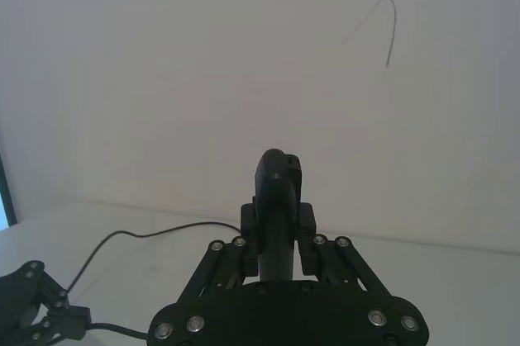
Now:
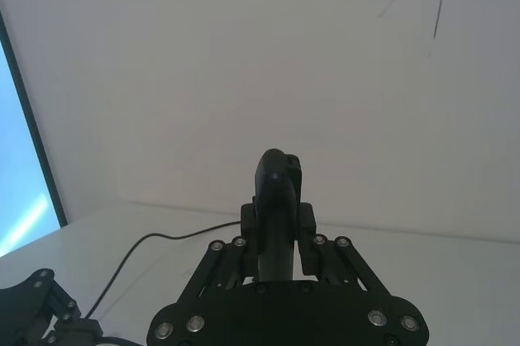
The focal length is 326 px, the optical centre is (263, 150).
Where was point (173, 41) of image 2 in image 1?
[149, 46]
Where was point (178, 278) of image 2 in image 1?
[145, 274]
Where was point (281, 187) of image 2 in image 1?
moved
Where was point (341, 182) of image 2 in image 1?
[302, 187]
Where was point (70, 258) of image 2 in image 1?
[30, 256]
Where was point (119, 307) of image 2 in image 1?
[86, 302]
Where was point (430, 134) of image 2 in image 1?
[380, 147]
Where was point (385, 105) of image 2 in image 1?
[344, 120]
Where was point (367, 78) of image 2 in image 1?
[329, 95]
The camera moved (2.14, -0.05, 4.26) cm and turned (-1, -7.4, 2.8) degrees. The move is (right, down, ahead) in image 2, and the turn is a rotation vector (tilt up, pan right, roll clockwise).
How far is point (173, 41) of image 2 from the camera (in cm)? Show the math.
Same point in image 1: (149, 46)
Lens distortion: small
With the camera's turn undone = (149, 46) rotated by (1, 7.4, -2.8) degrees = (189, 48)
Disparity in x = 189 − 173 = 16 px
Pixels from centre = 189 − 263 = -74 px
Depth = (focal length × move right − pixels from centre × move ahead) ÷ disparity = (326 × 2.14 − (-74) × 4.26) ÷ 16 = (697.64 − (-315.24)) ÷ 16 = 1012.88 ÷ 16 = 63.3 cm
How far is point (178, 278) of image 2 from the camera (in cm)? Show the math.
Same point in image 1: (145, 274)
Lens distortion: small
With the camera's turn undone = (145, 274) rotated by (1, 7.4, -2.8) degrees = (197, 268)
Disparity in x = 197 − 178 = 19 px
Pixels from centre = 197 − 263 = -66 px
Depth = (focal length × move right − pixels from centre × move ahead) ÷ disparity = (326 × 2.14 − (-66) × 4.26) ÷ 19 = (697.64 − (-281.16)) ÷ 19 = 978.8 ÷ 19 = 51.5 cm
